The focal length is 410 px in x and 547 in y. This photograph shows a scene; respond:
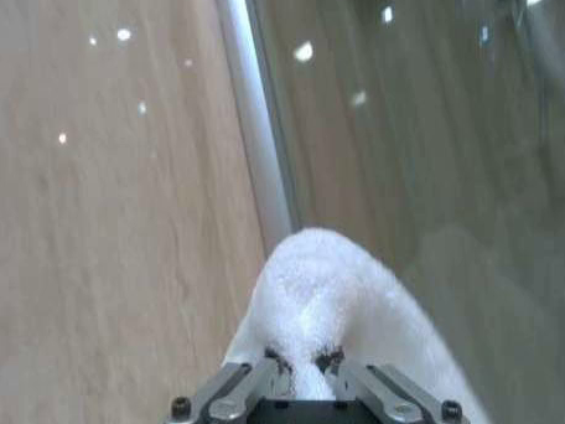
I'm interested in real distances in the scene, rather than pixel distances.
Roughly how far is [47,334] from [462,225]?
1.775 feet

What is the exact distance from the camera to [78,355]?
261 millimetres

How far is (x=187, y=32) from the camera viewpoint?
0.448 m

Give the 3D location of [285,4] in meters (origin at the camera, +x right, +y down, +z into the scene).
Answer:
(0.004, -0.185, 0.483)

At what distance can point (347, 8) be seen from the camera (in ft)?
1.884

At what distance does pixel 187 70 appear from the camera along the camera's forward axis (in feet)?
1.411

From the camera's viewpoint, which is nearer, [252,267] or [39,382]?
[39,382]

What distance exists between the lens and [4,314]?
9.20 inches

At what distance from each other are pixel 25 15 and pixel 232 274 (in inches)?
9.14

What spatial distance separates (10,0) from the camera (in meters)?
0.288

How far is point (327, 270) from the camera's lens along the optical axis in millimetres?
211

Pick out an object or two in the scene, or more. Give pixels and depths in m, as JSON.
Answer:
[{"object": "towel", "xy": [338, 318], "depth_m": 0.202}]

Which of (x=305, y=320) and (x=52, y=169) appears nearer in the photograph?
(x=305, y=320)

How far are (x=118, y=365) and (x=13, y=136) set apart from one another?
5.27 inches

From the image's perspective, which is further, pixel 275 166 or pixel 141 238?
pixel 275 166

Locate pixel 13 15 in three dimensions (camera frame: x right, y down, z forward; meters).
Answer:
(-0.192, -0.105, 0.287)

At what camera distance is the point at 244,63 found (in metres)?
0.497

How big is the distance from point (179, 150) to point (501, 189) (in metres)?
0.491
